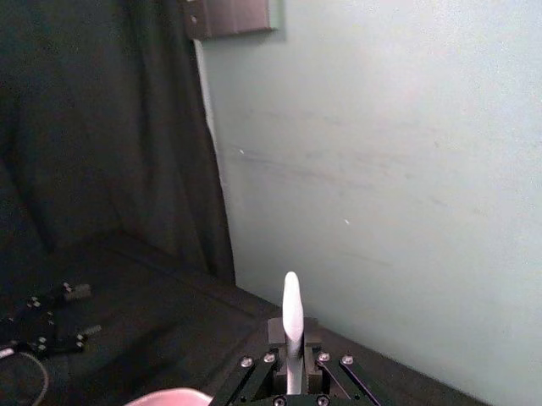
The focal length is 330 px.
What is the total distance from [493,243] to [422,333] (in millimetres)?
327

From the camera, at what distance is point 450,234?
2.200 feet

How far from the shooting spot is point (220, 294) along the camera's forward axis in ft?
2.117

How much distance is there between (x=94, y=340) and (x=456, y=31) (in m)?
0.777

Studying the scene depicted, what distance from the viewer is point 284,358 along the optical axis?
13.5cm

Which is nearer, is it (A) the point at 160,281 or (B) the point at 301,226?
(A) the point at 160,281

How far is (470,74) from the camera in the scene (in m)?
0.532

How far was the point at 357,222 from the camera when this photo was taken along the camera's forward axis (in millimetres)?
795

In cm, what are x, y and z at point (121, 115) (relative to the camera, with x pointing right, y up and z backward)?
(-35.1, 20.8, -78.0)

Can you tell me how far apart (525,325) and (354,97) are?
0.573 metres

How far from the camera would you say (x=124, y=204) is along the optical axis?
0.870 meters

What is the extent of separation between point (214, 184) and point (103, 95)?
0.381 m

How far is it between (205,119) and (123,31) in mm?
275

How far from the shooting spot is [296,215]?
2.974ft

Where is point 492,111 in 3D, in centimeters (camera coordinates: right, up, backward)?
(36.1, 15.1, -53.7)

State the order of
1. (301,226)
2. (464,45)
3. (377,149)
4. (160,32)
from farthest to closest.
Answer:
(301,226) > (160,32) > (377,149) > (464,45)

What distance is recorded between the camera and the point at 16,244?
73.2 cm

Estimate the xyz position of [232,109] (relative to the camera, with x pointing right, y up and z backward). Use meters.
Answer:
(-0.100, 0.246, -0.869)

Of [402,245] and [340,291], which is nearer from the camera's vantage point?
[402,245]

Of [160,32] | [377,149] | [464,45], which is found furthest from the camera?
[160,32]

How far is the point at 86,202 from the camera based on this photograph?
2.659 ft

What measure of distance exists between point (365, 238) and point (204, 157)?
491mm

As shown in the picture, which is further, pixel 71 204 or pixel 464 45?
pixel 71 204
